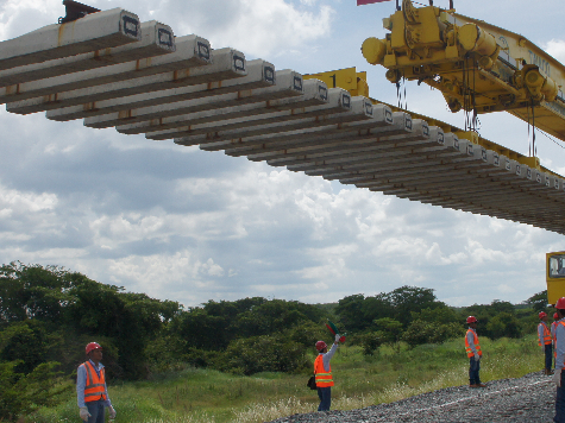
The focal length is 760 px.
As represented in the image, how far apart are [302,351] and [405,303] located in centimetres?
2967

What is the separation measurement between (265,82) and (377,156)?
11.1 feet

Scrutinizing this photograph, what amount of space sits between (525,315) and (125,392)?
45986 mm

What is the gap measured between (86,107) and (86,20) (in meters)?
2.14

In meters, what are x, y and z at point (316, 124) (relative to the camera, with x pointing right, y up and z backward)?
(0.41, 1.04, -8.98)

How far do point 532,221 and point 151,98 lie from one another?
11.6 meters

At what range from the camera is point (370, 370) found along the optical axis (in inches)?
1245

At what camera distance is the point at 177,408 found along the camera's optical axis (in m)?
23.0

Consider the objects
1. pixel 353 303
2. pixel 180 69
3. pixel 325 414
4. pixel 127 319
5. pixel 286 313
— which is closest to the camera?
pixel 180 69

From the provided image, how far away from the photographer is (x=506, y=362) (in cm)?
2185

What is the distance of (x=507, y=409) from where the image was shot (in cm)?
1117

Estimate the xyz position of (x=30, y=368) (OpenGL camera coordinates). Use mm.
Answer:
(-9392, -5842, -29421)

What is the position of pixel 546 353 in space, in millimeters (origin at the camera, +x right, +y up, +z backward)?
(6077, -3259, -17417)

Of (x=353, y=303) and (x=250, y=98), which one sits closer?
(x=250, y=98)

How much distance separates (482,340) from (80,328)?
61.7 ft

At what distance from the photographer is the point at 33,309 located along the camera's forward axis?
114 feet

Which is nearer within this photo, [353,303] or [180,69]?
[180,69]

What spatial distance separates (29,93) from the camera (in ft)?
25.1

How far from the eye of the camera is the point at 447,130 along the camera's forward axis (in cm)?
1177

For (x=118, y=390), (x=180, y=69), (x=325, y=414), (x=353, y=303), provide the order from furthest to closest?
(x=353, y=303) > (x=118, y=390) > (x=325, y=414) > (x=180, y=69)

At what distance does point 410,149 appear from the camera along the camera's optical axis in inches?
395

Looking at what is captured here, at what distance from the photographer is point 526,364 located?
2079cm
